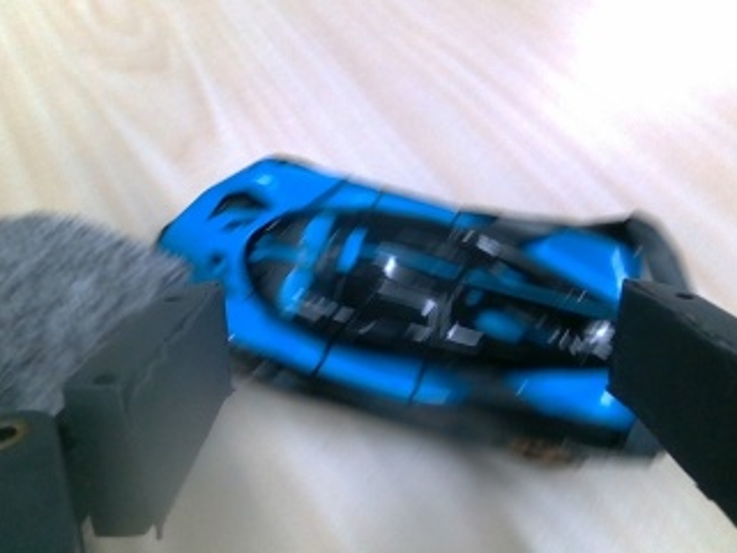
The depth gap between point (162, 411) and the farther point (404, 441) is 70 millimetres.
Of the two, point (365, 528) and point (77, 455), the farther is point (365, 528).
The z-distance from the camera to point (650, 397) is 83 millimetres.
The picture puts point (5, 150) at a depth of 190 millimetres.
The distance from point (650, 397) to point (365, 528) is 81 millimetres.
